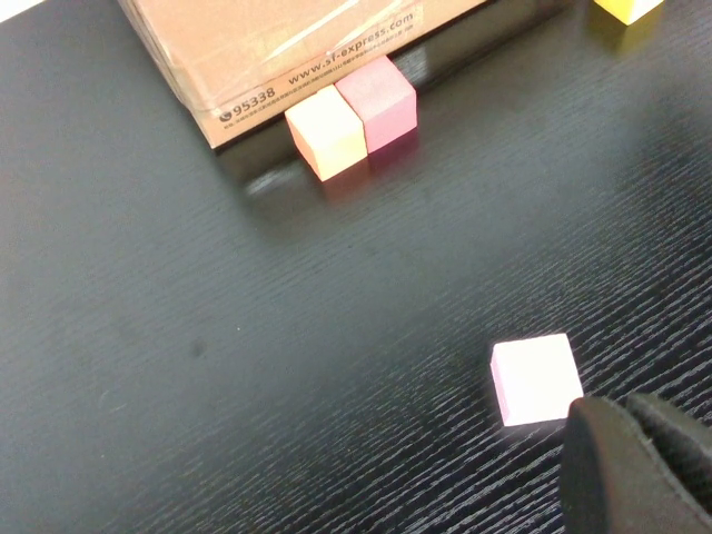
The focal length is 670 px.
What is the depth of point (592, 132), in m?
0.428
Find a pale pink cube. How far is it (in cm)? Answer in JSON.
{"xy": [534, 379], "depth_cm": 33.6}
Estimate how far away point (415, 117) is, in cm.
43.9
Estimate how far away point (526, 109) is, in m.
0.442
